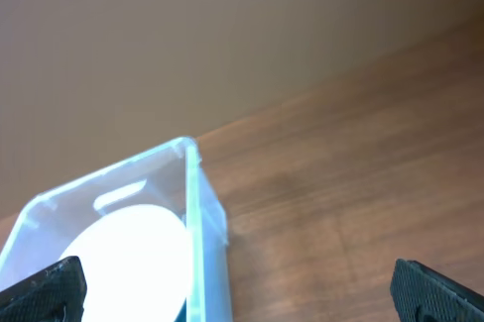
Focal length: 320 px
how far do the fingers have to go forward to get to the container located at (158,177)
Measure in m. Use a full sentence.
The axial distance from the jaws to the container located at (158,177) is 0.328 metres.
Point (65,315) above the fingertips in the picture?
No.
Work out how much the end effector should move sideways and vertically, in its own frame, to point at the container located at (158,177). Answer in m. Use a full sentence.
In the gripper's own frame, pointing the fingers straight at the container located at (158,177) calls for a shift of 0.128 metres left and 0.147 metres down.
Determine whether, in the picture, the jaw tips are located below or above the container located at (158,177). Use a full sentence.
The jaw tips appear below the container located at (158,177) in the picture.
